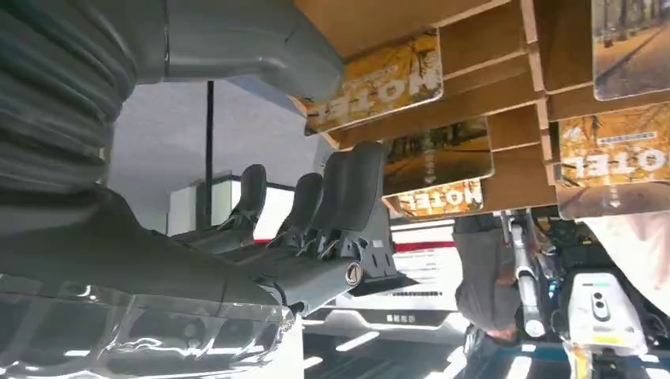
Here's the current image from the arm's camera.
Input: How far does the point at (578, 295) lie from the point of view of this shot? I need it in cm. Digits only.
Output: 164
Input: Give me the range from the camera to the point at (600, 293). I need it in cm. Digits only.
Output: 159
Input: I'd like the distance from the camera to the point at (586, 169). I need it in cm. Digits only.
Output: 18
